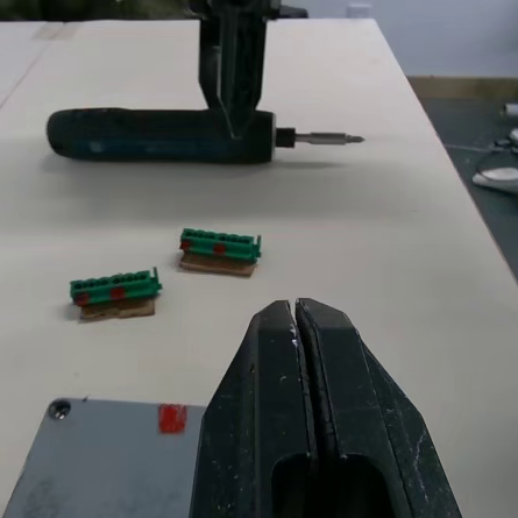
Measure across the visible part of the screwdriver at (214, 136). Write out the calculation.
True span ≈ 25.2 cm
Endpoints: (47, 133), (363, 139)
Span in pixels = √((363 − 47)² + (139 − 133)²) = 316 px
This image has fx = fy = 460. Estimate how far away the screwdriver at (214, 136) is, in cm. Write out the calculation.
Distance from the camera = focal length × true span ÷ span in pixels = 460 × 25.2 ÷ 316 = 36.7 cm
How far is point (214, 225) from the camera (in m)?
0.308
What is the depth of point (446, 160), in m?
0.365
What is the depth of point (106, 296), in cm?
24.1
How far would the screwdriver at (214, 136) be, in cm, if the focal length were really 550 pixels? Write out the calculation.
Distance from the camera = focal length × true span ÷ span in pixels = 550 × 25.2 ÷ 316 = 43.9 cm
